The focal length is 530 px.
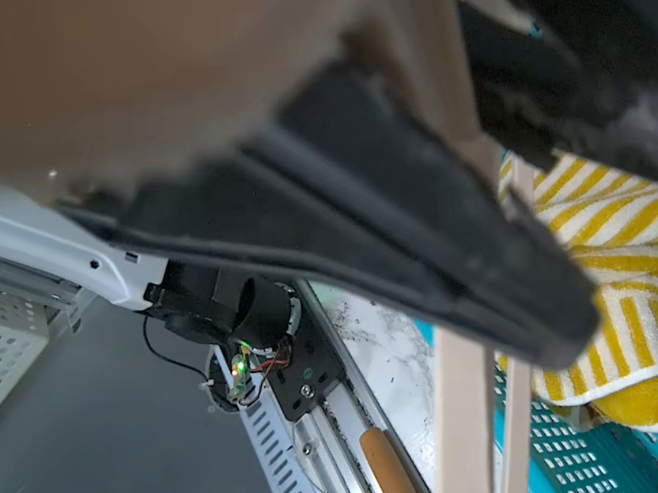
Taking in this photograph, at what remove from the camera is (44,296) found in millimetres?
819

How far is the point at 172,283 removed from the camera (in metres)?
0.458

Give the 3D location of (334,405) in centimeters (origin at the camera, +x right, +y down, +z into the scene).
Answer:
(0.6, 13.9, 49.5)

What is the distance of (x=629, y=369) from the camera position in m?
0.279

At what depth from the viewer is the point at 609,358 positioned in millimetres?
290

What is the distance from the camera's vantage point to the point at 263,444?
0.526 metres

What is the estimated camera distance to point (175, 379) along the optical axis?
0.640 m

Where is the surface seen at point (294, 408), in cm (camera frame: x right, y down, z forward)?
(-3.0, 14.4, 51.2)

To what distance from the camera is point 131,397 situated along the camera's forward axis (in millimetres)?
674

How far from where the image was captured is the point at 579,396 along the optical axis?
29.9cm

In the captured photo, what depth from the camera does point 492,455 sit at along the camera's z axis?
0.065 meters

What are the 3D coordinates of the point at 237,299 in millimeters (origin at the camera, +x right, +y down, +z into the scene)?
(-74, 47, 502)
